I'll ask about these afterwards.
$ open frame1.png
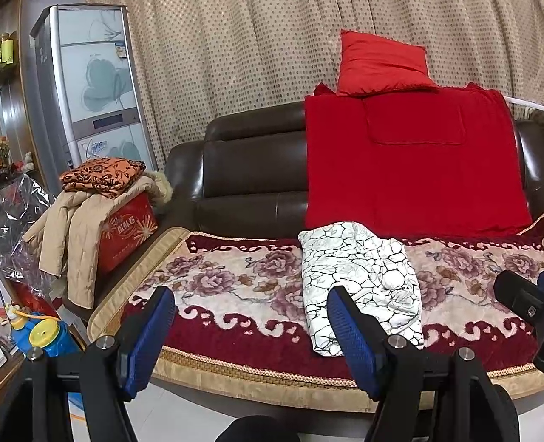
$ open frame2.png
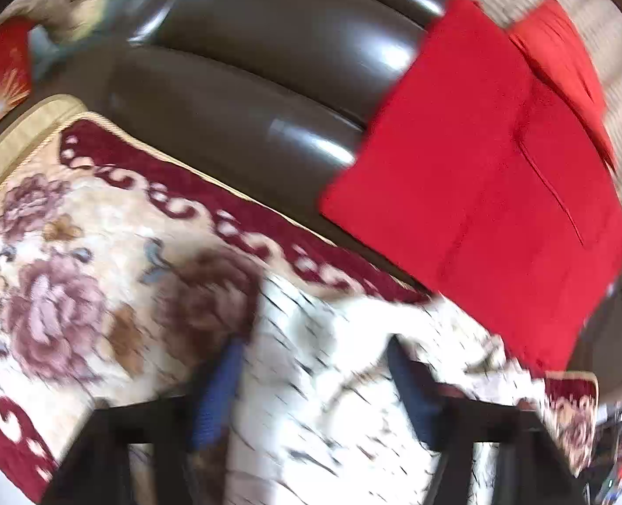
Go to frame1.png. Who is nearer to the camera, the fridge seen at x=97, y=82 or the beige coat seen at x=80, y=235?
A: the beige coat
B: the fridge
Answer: A
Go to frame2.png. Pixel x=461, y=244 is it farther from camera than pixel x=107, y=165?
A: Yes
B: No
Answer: A
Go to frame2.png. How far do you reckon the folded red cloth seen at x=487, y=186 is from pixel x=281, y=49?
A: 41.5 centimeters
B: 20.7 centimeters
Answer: A
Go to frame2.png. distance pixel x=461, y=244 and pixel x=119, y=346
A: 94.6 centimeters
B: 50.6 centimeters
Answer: B
